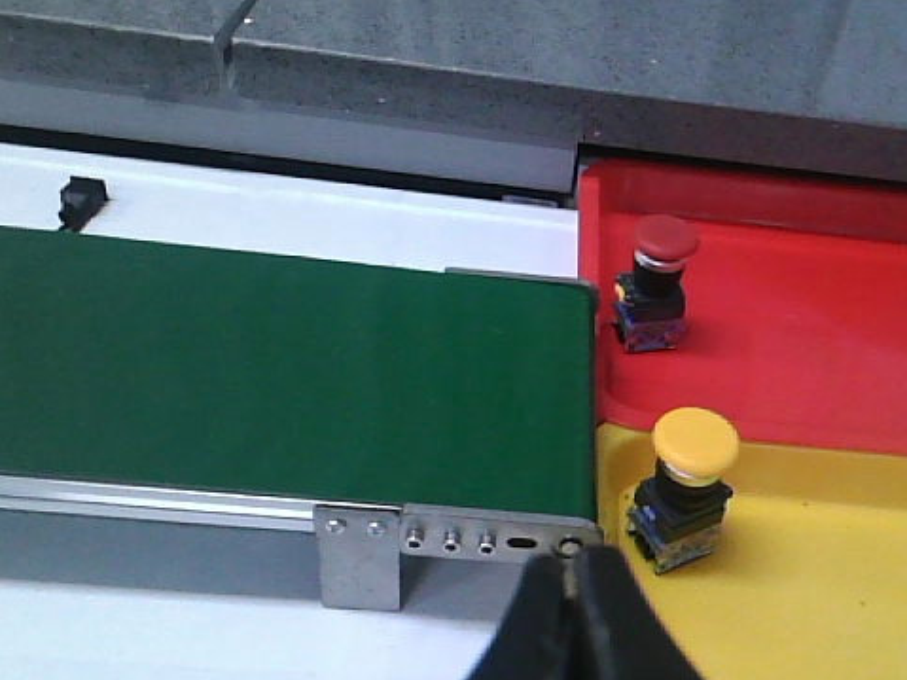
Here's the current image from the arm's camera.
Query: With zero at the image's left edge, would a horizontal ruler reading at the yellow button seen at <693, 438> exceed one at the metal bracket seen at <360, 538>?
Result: yes
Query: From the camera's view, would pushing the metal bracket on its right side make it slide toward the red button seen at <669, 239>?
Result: no
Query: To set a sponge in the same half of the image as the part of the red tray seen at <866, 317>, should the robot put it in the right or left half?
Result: right
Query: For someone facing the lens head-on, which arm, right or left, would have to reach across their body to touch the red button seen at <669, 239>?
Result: right
